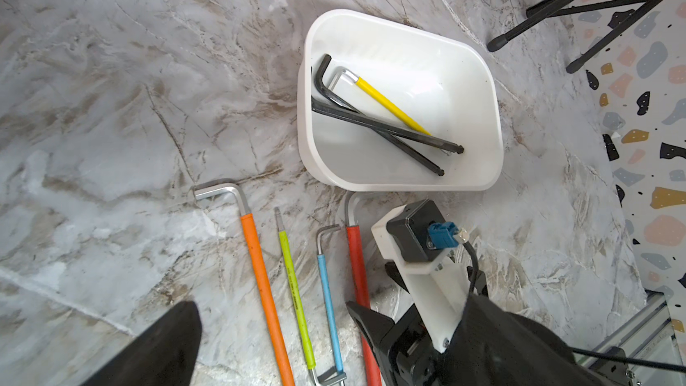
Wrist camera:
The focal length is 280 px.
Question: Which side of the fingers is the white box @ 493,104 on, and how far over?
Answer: Right: 19 cm.

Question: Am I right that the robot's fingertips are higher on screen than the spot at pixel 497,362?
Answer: Yes.

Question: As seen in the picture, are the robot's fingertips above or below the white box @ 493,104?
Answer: Below.

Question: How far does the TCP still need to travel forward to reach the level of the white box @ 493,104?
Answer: ~25 cm.

